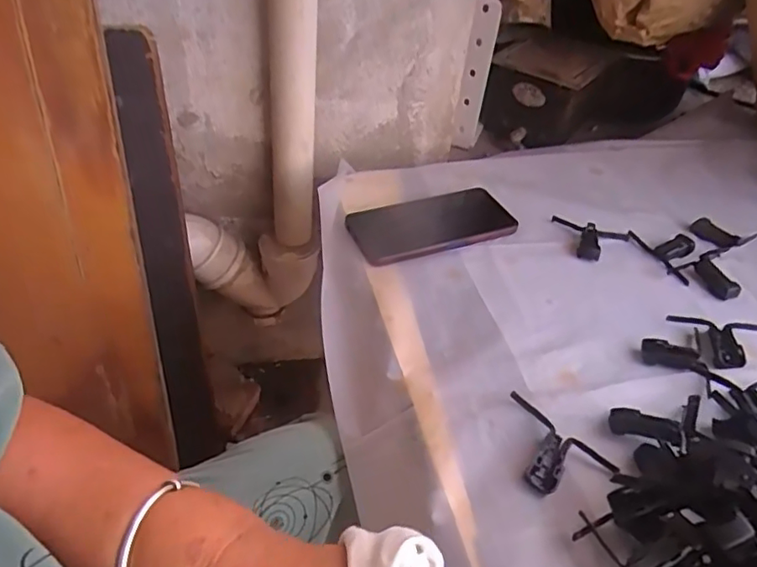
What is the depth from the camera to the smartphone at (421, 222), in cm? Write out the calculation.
Opposite edges: (355, 243), (507, 211)
True size across the line of sight ~ 15.8 cm
Size in the image = sqrt((507 - 355)**2 + (243 - 211)**2) = 155 px
Focal length ~ 580 px
Distance = focal length * true size / size in the image = 580 * 15.8 / 155 = 59.1 cm
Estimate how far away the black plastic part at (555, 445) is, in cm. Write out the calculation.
Opposite edges: (511, 392), (619, 472)
True size across the line of sight ~ 9.1 cm
Size in the image = sqrt((619 - 511)**2 + (472 - 392)**2) = 134 px
Distance = focal length * true size / size in the image = 580 * 9.1 / 134 = 39.4 cm
